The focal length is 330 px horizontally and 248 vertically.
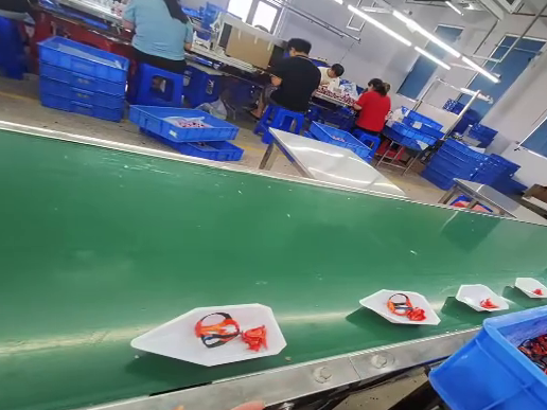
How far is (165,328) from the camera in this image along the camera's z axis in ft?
1.118

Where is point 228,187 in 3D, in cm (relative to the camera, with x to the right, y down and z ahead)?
(-8.2, -4.5, 74.9)

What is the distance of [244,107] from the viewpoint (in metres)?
4.171

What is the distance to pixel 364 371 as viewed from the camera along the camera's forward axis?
0.344 metres

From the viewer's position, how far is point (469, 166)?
4074 mm

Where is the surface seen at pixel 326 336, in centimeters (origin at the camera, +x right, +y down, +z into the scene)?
(6.5, 22.4, 40.2)

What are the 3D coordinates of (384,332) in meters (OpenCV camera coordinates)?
(0.162, 0.253, 0.447)

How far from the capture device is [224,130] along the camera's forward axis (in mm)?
3034

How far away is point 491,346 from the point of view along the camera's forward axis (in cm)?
28.7

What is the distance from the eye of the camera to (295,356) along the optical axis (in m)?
0.357

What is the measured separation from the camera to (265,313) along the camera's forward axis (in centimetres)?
38.3

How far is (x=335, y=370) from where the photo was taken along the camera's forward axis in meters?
0.339
